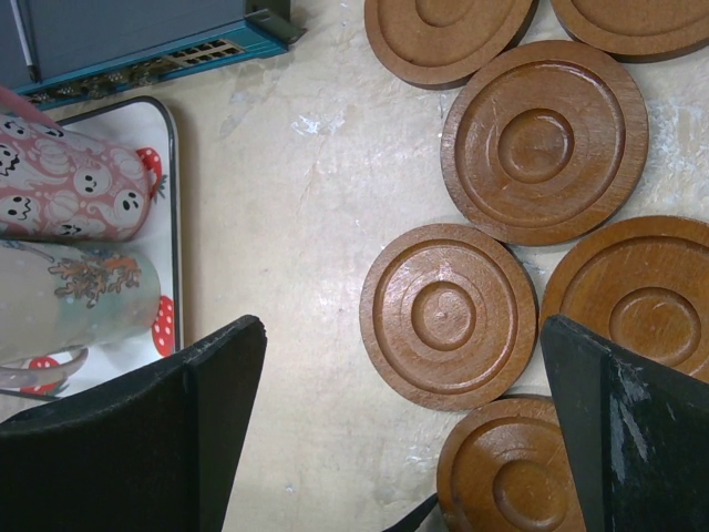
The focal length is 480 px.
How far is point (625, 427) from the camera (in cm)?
9.4
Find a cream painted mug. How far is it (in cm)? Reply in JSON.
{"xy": [28, 299], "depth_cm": 31.0}
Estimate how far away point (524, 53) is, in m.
0.26
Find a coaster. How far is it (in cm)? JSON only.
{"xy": [546, 130], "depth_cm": 25.8}
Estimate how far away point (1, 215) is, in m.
0.32
